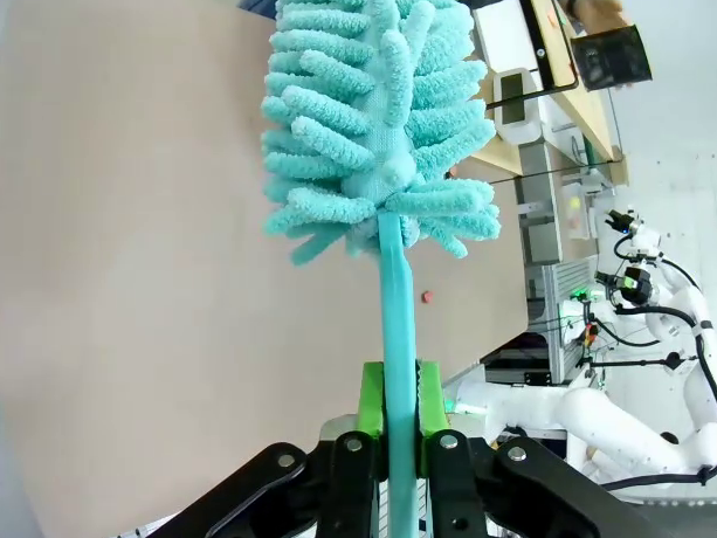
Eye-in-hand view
(1) Say which is more distant from the camera: the surface at x=56, y=235 or the teal duster near x=384, y=142.
Solution: The surface at x=56, y=235.
(2) Work out how far the surface at x=693, y=312 is from the camera's viewpoint.
Solution: 85.7 centimetres.
(3) Between the teal duster near x=384, y=142 and the surface at x=581, y=107, what's the distance?
Solution: 44.0 centimetres.
(4) Quick one: depth of the surface at x=581, y=107?
Solution: 43.8 centimetres.
(5) How much distance lies between the surface at x=489, y=39 and the surface at x=191, y=386, point to point?
Solution: 131.5 centimetres.
(6) Is the surface at x=489, y=39 nearer to the point the photo was taken from than the surface at x=602, y=345? Reply YES or NO.
Solution: YES.
